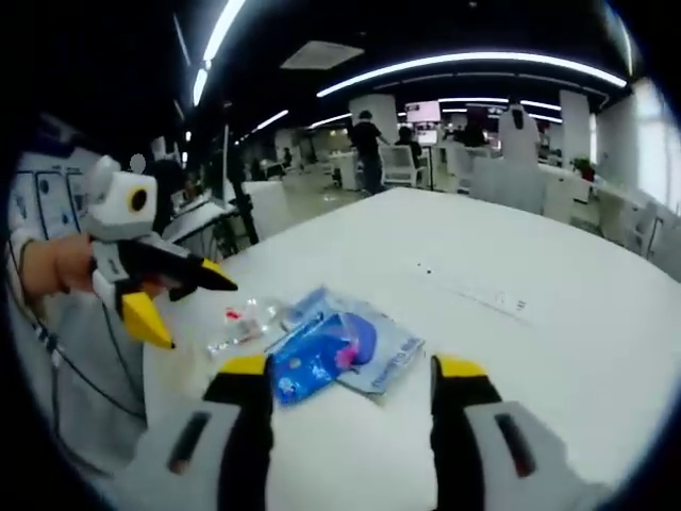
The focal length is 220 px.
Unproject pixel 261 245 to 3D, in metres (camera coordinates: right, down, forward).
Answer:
(-0.286, -0.047, 0.681)

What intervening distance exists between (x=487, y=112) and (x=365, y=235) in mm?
2962

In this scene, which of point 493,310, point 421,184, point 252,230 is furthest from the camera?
point 421,184

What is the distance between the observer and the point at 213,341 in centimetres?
33.3

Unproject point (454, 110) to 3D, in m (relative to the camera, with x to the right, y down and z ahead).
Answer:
(2.517, -3.599, 4.041)

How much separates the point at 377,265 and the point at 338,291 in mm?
110

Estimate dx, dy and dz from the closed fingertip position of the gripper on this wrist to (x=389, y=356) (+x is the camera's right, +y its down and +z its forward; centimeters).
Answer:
(4.0, 6.8, 13.8)

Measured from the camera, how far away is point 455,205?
0.760 metres

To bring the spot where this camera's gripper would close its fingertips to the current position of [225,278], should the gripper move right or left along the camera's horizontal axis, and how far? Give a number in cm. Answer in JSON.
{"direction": "left", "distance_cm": 14.5}

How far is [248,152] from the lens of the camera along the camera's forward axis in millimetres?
4981

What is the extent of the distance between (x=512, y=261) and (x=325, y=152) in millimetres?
5936

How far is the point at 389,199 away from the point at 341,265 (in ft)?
1.713

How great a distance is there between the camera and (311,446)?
0.588ft

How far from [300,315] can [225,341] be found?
0.494 feet

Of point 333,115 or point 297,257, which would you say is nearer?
point 297,257

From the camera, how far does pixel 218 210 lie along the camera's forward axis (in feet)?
1.932

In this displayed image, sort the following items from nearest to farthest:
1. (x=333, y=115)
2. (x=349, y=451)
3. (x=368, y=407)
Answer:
(x=349, y=451)
(x=368, y=407)
(x=333, y=115)

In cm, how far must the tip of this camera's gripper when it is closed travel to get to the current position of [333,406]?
15.7

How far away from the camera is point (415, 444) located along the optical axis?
0.551ft

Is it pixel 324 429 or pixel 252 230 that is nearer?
pixel 324 429

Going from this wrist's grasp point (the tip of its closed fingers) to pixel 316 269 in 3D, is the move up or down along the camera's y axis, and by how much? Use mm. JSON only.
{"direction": "up", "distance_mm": 33}

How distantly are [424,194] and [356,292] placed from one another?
717 mm

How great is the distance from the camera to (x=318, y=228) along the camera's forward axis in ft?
2.387

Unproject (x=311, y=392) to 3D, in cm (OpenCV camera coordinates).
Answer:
(-4.8, 16.2, 23.7)

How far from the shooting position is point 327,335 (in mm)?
284

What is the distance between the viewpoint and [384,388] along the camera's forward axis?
0.720ft

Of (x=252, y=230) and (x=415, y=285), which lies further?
(x=252, y=230)
